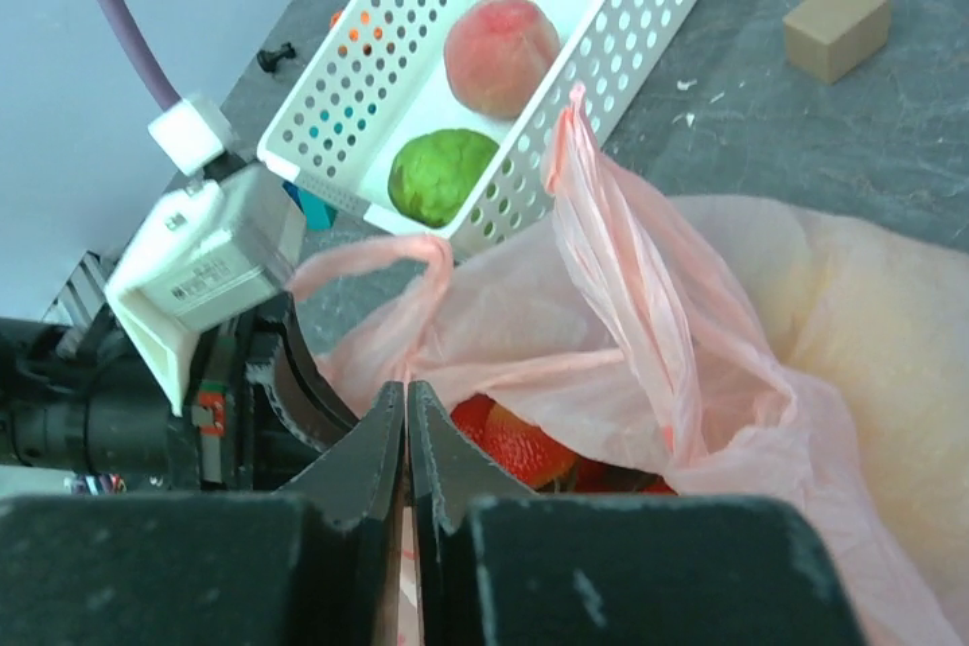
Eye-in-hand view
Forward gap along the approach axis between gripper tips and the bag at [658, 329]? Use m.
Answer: 0.026
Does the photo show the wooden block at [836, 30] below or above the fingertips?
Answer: above
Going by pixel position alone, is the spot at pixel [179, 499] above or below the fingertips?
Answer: below
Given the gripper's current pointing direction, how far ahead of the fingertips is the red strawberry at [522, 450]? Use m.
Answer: 0.025
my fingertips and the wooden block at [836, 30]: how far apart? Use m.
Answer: 0.278
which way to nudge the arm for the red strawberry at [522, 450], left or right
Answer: right
